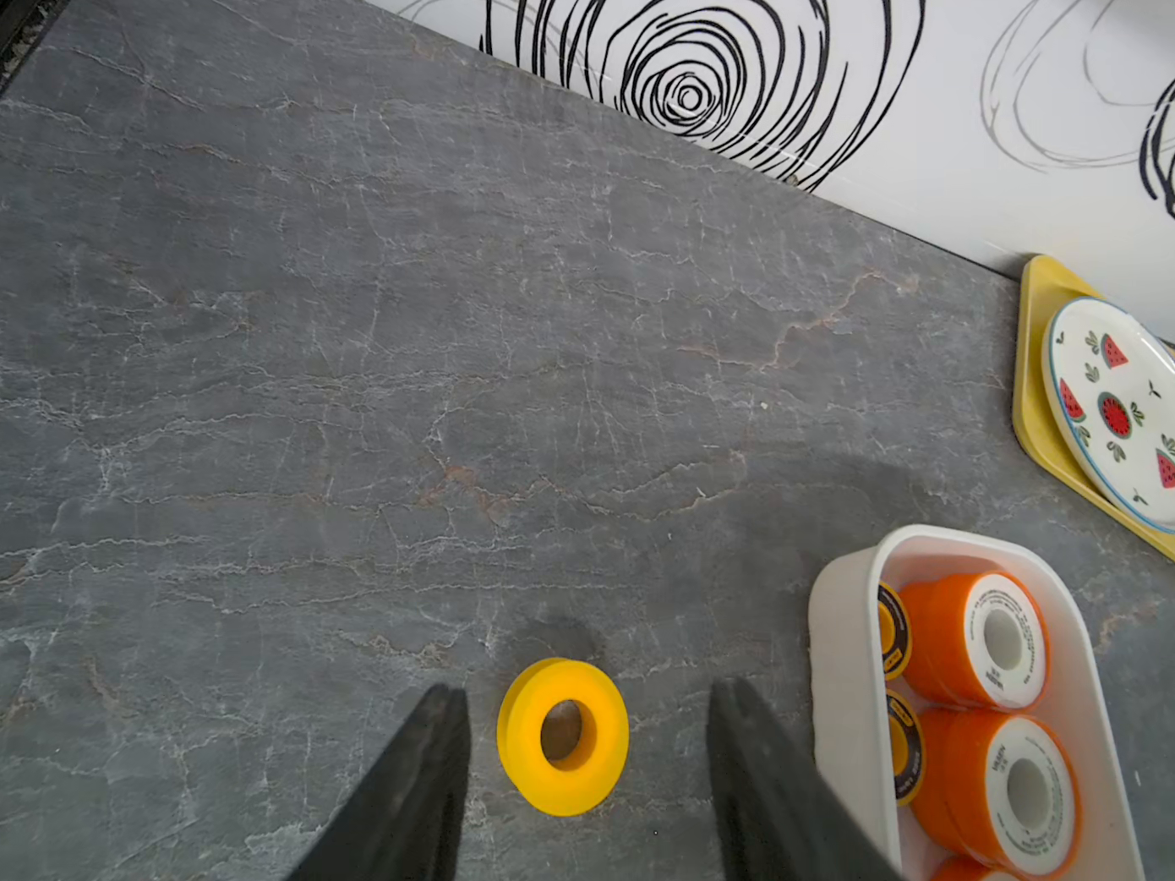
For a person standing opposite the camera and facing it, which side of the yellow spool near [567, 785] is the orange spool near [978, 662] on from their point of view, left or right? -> left
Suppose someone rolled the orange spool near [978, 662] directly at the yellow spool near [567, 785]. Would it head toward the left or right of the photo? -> left
